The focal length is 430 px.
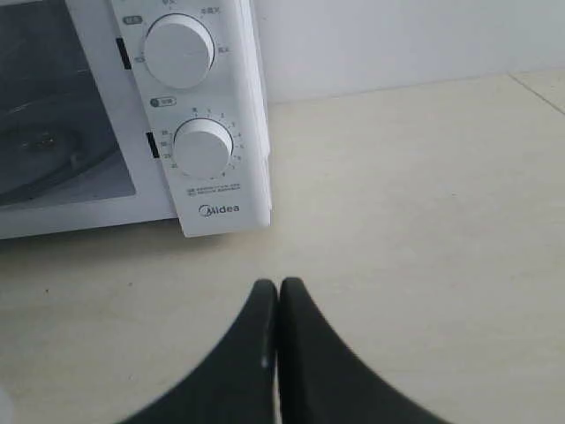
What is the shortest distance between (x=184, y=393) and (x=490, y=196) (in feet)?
1.387

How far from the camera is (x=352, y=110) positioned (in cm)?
62.6

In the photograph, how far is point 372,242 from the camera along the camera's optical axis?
0.393 meters

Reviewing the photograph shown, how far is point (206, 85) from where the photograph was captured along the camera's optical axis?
31.7 cm

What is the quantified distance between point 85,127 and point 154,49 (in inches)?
8.18

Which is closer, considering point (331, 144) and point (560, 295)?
point (560, 295)

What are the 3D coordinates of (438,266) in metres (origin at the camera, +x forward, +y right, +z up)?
(0.360, 0.130, -0.060)

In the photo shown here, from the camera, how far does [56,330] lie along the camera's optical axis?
1.157ft

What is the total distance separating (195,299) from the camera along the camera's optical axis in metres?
0.361

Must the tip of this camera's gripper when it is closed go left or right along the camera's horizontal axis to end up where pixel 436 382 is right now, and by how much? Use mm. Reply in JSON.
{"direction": "right", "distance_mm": 99}

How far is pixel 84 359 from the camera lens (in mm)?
326

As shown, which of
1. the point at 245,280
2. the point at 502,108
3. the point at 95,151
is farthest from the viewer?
the point at 502,108

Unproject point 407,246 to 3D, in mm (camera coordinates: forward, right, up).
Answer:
(384, 111, -46)

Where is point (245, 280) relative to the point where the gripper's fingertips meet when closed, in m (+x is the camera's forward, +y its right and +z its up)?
(0.252, -0.030, -0.042)

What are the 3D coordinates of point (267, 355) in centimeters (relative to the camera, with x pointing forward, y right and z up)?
(8.1, -0.2, -3.0)

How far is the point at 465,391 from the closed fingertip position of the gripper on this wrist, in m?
0.211

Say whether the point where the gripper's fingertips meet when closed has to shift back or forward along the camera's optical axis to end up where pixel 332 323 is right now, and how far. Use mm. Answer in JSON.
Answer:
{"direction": "forward", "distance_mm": 204}

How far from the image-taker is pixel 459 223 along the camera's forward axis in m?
0.401

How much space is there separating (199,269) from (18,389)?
0.155m

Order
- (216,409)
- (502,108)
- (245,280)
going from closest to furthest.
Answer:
(216,409)
(245,280)
(502,108)

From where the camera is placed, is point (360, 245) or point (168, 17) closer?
point (168, 17)

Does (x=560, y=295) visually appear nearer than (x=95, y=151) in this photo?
Yes

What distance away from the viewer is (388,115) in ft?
1.973

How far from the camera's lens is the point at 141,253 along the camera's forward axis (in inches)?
16.53

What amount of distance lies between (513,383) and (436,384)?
0.046 m

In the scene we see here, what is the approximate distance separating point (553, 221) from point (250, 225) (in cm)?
26.8

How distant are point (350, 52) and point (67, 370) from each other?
0.523 m
